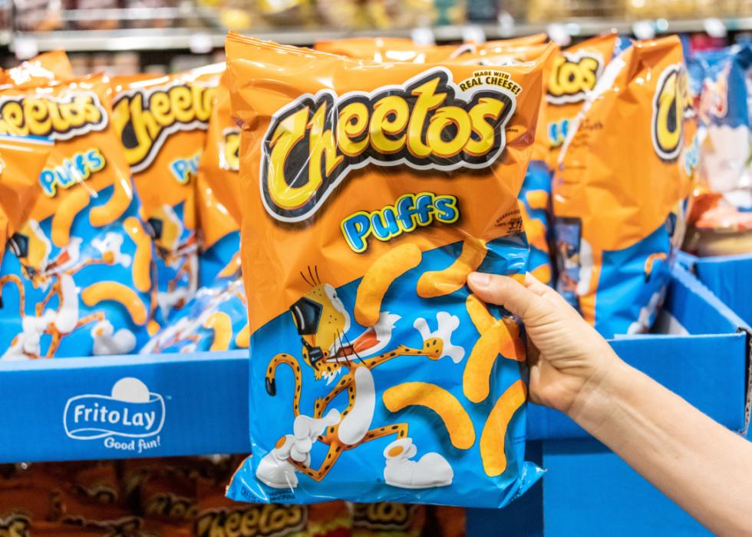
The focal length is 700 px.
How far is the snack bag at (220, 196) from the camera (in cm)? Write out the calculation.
Opposite edges: (219, 84), (219, 281)
Actual size ≈ 34.0 cm
Apparent size = 281 - 84 = 197 px
Distance = focal length · actual size / apparent size = 700 · 34.0 / 197 = 120.8 cm
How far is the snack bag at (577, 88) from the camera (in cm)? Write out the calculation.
Opposite edges: (616, 32), (545, 159)
Actual size ≈ 24.6 cm
Apparent size = √((616 - 545)² + (159 - 32)²) = 145 px
Distance = focal length · actual size / apparent size = 700 · 24.6 / 145 = 118.8 cm
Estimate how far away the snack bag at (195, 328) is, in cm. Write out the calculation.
Opposite edges: (141, 349), (249, 338)
Actual size ≈ 16.3 cm
Apparent size = √((249 - 141)² + (349 - 338)²) = 109 px
Distance = focal length · actual size / apparent size = 700 · 16.3 / 109 = 104.7 cm
